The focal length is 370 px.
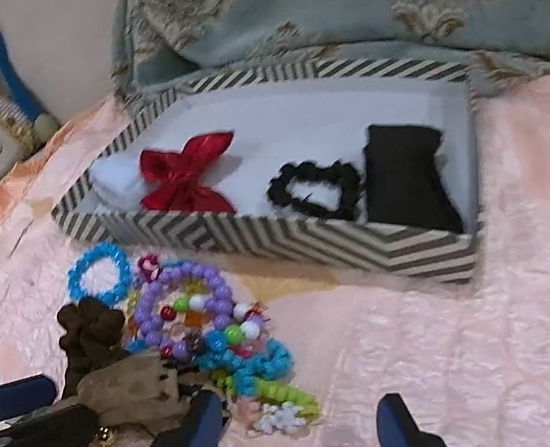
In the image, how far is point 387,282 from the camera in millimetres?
177

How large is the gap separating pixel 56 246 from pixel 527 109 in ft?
1.507

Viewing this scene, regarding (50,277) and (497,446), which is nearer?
(497,446)

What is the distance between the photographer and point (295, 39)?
396 millimetres

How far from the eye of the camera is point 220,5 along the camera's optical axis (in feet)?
1.386

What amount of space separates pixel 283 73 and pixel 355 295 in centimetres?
27.3

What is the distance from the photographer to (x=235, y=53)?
441 mm

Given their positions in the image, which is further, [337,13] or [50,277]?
[337,13]

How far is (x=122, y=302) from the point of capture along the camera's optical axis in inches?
8.92

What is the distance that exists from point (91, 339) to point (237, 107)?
0.936ft

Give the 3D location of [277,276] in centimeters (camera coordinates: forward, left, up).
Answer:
(20.2, -0.2, -3.0)

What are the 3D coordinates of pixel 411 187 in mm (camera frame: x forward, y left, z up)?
(182, -70, 21)

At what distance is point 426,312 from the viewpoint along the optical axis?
15.8 cm

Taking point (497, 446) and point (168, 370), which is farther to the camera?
point (168, 370)

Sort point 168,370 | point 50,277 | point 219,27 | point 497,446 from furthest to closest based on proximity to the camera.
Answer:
point 219,27 → point 50,277 → point 168,370 → point 497,446

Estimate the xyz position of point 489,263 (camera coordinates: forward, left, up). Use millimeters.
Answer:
(167, -112, -16)

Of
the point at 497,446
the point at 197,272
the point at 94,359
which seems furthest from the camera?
the point at 197,272

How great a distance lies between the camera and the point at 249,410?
0.140 meters

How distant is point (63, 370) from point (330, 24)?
1.372 feet

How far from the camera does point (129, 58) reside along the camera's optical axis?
0.495m

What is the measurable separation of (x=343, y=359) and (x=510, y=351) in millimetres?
78

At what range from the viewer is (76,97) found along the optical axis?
0.702m

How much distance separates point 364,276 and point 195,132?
0.849ft
